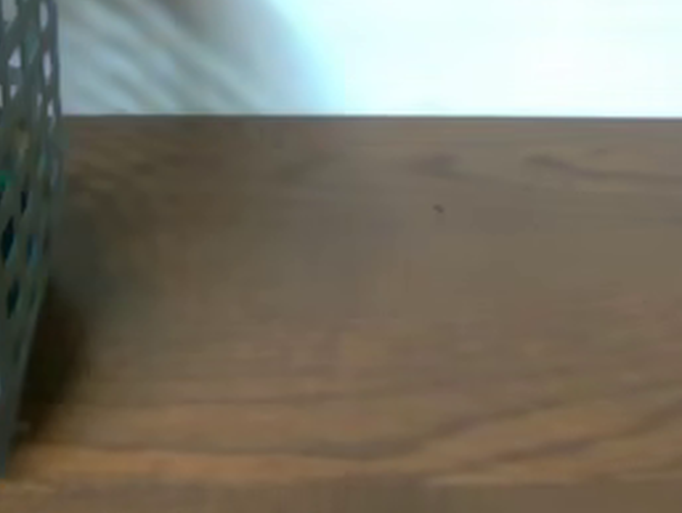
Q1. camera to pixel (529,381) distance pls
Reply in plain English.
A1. Roughly 380 millimeters.

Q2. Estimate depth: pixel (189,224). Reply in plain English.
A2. 489 millimeters.

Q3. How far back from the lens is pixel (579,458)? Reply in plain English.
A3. 341 millimeters, roughly.

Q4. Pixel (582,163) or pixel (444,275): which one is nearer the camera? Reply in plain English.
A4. Pixel (444,275) is nearer the lens.

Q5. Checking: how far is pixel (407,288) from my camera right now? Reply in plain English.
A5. Depth: 441 millimeters.

